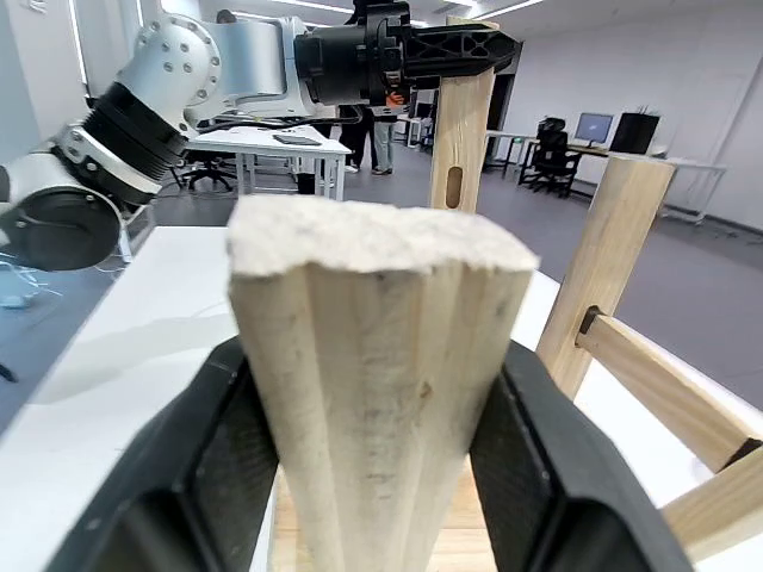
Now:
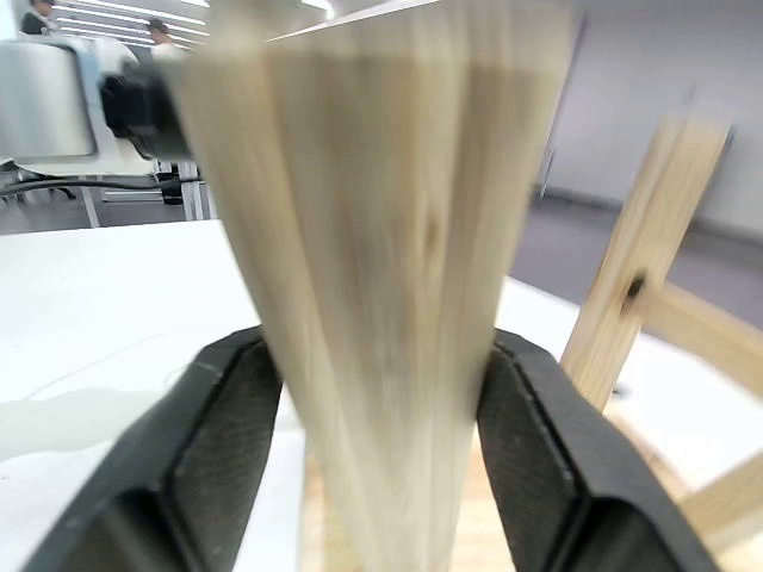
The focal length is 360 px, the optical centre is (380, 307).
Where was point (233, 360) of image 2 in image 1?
on the gripper
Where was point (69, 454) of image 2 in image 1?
hidden
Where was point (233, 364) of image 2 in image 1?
on the gripper
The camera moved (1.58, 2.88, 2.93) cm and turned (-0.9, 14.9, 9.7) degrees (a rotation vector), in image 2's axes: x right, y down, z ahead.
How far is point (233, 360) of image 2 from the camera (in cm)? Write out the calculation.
Same point in image 1: it moves with the camera, so can't triangulate
Depth ≈ 6.8 cm
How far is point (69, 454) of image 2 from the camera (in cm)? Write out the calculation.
Same point in image 1: hidden, so can't triangulate
Depth ≈ 22.6 cm
